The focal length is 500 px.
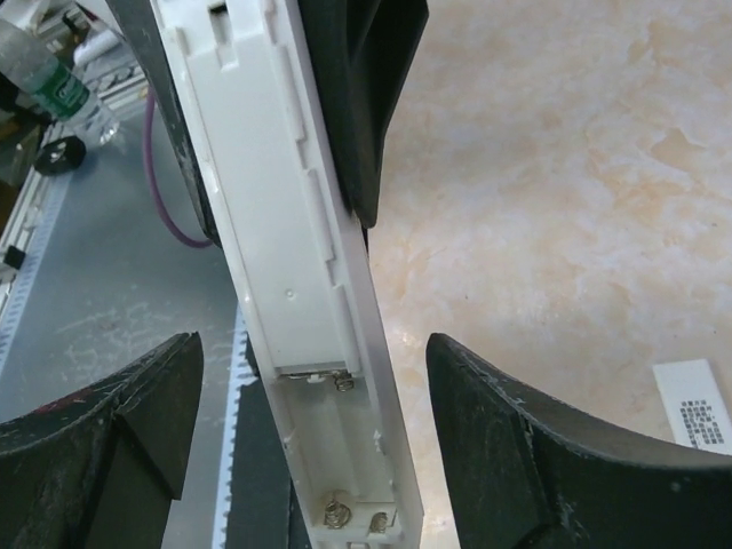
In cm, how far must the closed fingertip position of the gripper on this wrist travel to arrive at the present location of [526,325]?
24.7

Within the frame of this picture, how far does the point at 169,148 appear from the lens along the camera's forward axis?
644 mm

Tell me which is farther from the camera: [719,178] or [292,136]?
[719,178]

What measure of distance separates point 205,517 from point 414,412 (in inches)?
7.23

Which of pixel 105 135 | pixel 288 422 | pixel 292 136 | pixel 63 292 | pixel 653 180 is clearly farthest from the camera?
pixel 105 135

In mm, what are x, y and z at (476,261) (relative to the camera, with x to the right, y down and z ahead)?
(86, -10, 399)

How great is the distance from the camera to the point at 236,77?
9.7 cm

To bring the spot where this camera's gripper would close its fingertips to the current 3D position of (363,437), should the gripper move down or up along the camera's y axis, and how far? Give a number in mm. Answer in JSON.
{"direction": "down", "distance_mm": 18}

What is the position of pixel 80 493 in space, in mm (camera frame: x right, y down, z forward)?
(-45, 34, 73)

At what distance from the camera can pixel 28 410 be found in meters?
0.502

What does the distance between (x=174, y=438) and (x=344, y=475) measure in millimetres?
44

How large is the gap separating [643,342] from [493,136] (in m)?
0.217

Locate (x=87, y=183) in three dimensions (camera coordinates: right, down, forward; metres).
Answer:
(-0.405, -0.132, 0.685)

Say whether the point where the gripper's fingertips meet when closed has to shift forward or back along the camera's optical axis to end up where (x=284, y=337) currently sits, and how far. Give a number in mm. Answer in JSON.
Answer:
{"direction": "back", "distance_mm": 35}

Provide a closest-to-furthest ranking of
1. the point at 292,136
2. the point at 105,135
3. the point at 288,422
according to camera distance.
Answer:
the point at 292,136 < the point at 288,422 < the point at 105,135

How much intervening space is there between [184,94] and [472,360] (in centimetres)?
8.8

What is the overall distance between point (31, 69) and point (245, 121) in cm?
69.0

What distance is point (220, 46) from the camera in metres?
0.096

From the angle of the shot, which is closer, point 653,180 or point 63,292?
point 653,180

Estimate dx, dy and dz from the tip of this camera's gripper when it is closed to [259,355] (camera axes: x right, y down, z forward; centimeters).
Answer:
(-0.9, -0.2, -3.3)

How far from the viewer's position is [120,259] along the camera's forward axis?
22.32 inches

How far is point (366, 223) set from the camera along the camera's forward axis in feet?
0.393

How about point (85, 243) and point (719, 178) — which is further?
point (85, 243)

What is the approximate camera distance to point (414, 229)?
43.6 centimetres

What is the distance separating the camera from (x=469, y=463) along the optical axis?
111mm

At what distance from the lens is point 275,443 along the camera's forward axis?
37.7cm

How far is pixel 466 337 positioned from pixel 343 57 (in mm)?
292
